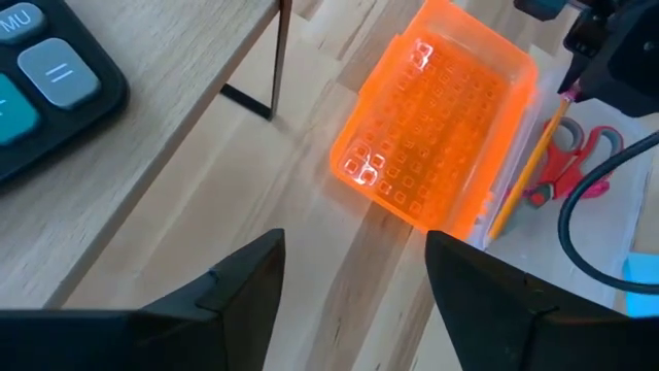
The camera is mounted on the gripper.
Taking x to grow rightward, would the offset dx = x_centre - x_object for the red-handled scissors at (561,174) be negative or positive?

Negative

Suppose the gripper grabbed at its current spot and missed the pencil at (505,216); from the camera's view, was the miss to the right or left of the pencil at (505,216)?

Left

